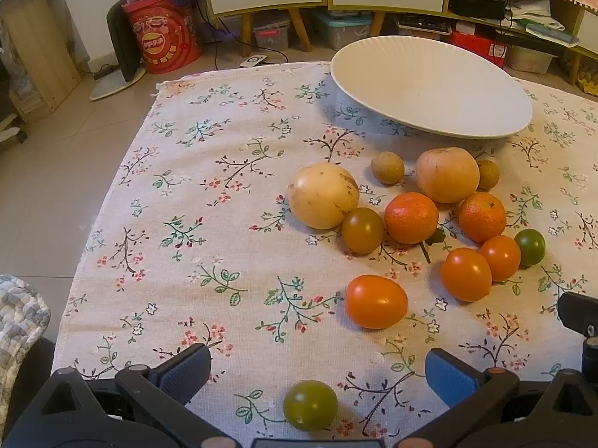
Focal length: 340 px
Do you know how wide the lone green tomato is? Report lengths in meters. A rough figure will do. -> Around 0.03 m.
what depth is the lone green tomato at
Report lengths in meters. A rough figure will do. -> Around 0.16 m.
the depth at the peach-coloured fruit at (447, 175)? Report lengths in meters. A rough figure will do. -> Around 0.22 m.
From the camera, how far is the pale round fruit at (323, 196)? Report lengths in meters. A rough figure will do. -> Around 0.22 m.
